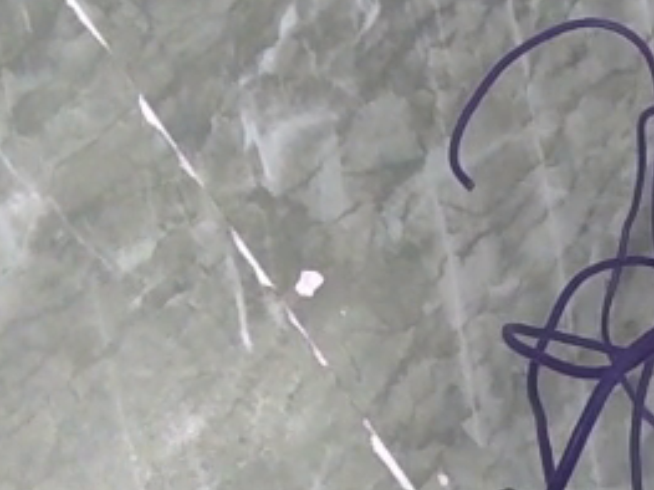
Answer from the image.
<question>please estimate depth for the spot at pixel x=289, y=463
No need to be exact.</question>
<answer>0.28 m</answer>
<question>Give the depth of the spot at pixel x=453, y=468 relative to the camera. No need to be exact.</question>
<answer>0.28 m</answer>
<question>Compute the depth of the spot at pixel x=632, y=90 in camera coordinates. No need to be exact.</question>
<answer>0.28 m</answer>
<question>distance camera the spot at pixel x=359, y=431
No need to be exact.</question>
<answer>0.28 m</answer>
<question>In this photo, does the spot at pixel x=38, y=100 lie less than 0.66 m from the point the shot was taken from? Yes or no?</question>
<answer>Yes</answer>
